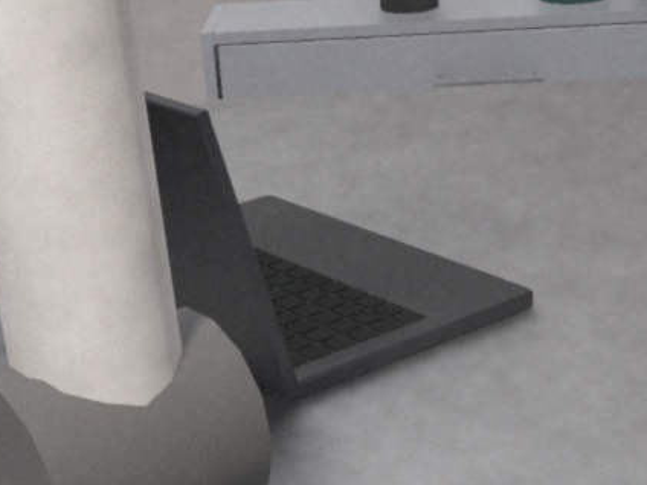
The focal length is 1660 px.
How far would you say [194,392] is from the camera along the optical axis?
716 millimetres

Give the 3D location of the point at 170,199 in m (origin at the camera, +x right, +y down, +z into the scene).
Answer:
(-0.089, -0.025, 0.970)

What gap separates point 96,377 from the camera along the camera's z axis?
691mm

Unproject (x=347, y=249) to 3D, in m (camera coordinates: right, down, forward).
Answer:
(0.017, 0.005, 1.186)

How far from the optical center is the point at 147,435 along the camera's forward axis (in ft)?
2.29

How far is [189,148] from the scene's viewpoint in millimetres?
916

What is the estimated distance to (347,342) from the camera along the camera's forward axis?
1028 mm

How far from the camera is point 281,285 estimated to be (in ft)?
3.70

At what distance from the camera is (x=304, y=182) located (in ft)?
4.52

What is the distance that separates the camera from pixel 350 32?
7.821 feet

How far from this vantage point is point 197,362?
724mm
